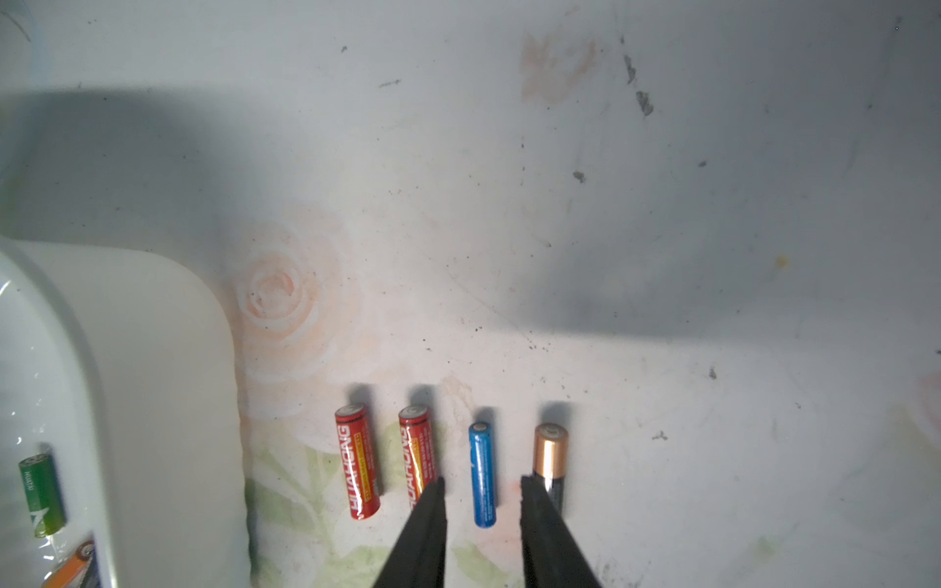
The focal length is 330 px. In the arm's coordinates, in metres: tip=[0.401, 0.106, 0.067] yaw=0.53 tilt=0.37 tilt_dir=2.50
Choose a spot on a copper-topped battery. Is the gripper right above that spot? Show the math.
Copper-topped battery: at (550, 450)
Where the gripper would land: (491, 403)
Gap right in the image ≈ 0.026 m
Gap up in the image ≈ -0.012 m
Image right, in the arm's axes = (cos(yaw), sin(yaw)) = (cos(0.53), sin(0.53)) = (0.863, 0.506)
Image up, in the arm's axes = (-sin(yaw), cos(yaw)) = (-0.506, 0.863)
Move = gap right * image right + gap up * image up = 0.026 * (0.863, 0.506) + (-0.012) * (-0.506, 0.863) = (0.029, 0.003) m
Goal = tip + move = (0.401, 0.106) + (0.029, 0.003) = (0.430, 0.109) m
Length of the move = sqrt(0.029^2 + 0.003^2) = 0.029 m
Lined up (within 0.02 m)? 0.029 >= 0.02, so no
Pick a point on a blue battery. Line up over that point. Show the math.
Blue battery: at (482, 446)
Where the gripper would land: (491, 403)
Gap right in the image ≈ -0.004 m
Gap up in the image ≈ -0.014 m
Image right, in the arm's axes = (cos(yaw), sin(yaw)) = (cos(0.53), sin(0.53)) = (0.863, 0.506)
Image up, in the arm's axes = (-sin(yaw), cos(yaw)) = (-0.506, 0.863)
Move = gap right * image right + gap up * image up = -0.004 * (0.863, 0.506) + (-0.014) * (-0.506, 0.863) = (0.004, -0.014) m
Goal = tip + move = (0.401, 0.106) + (0.004, -0.014) = (0.405, 0.092) m
Length of the move = sqrt(0.004^2 + (-0.014)^2) = 0.015 m
Already lined up (within 0.02 m)? 0.015 < 0.02, so yes
